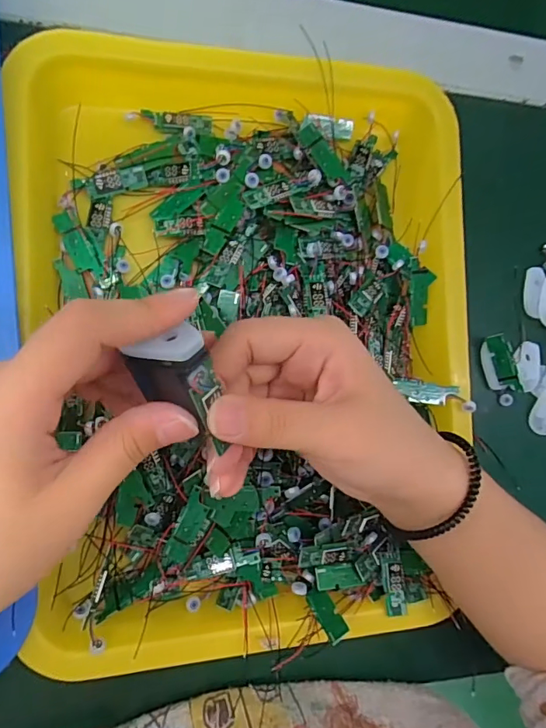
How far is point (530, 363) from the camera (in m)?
0.323
